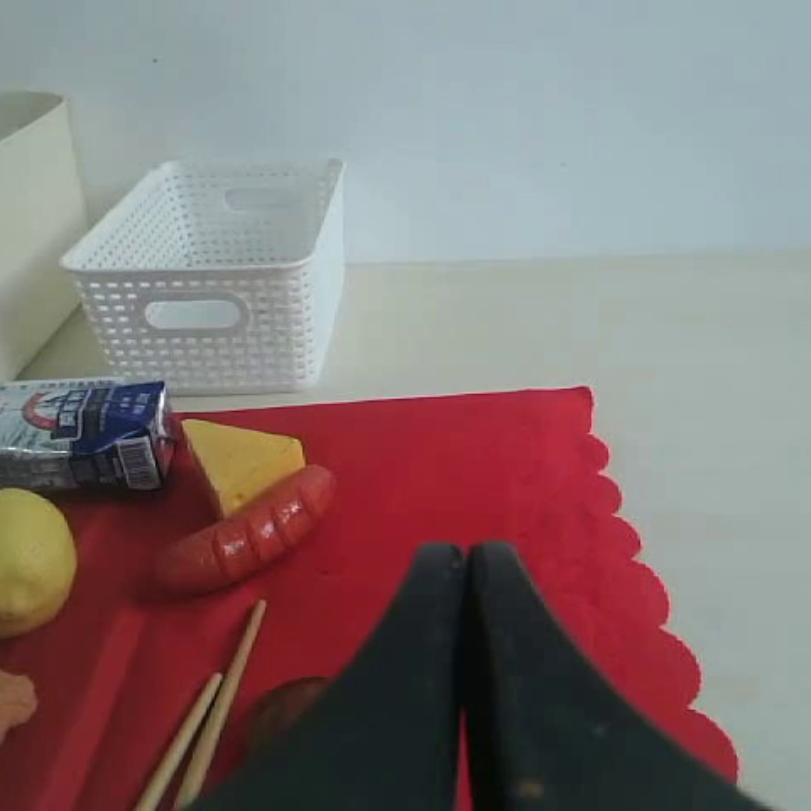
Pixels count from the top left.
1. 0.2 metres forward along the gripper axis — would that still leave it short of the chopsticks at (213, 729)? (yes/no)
No.
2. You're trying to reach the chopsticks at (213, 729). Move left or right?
left
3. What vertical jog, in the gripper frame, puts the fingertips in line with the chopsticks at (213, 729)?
Down: 0.159 metres.
